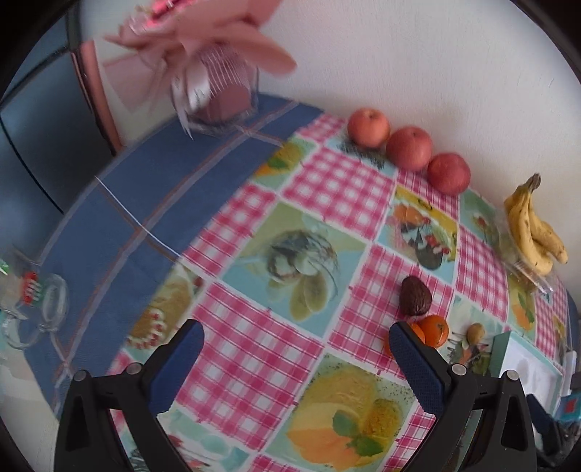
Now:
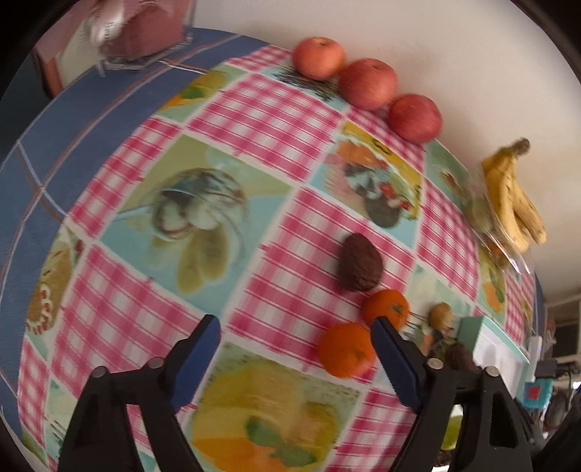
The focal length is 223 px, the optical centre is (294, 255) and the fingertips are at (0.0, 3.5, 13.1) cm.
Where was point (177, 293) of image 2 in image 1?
[291, 320]
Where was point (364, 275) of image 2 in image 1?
[418, 305]
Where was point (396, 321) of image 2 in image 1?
[437, 337]
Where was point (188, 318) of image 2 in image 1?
[299, 337]
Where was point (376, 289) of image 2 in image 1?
[426, 314]
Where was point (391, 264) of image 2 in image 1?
[436, 296]
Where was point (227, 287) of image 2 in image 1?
[327, 315]
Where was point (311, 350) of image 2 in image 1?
[383, 359]
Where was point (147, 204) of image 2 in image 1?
[261, 255]
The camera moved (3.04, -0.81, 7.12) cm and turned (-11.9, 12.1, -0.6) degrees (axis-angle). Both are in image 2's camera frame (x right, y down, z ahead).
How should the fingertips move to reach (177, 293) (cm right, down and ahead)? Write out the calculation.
Match in image 1: (291, 320)
Lens distortion: too large to triangulate
Estimated depth ≈ 13.1 cm
Right of the camera ≈ -7.7 cm
Down from the camera ≈ 2.5 cm
Offset = (right, down, depth) − fingertips = (-7.7, 2.5, 13.1) − (0.0, 3.5, 13.1) = (-7.7, -1.0, 0.0) cm
Is that point where the fingertips would close? no
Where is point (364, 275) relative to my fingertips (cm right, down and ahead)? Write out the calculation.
Match in image 1: (418, 305)
Lens distortion: too large to triangulate
Estimated depth ≈ 14.3 cm
Right of the camera = (x − centre x) × depth ÷ focal length = (364 − 294) × 14.3 ÷ 223 = 4.5 cm
Down from the camera = (y − centre y) × depth ÷ focal length = (275 − 255) × 14.3 ÷ 223 = 1.3 cm
Offset = (right, down, depth) − fingertips = (4.5, 1.3, 14.3) − (0.0, 3.5, 13.1) = (4.5, -2.2, 1.2) cm
Is that point where the fingertips would close? no
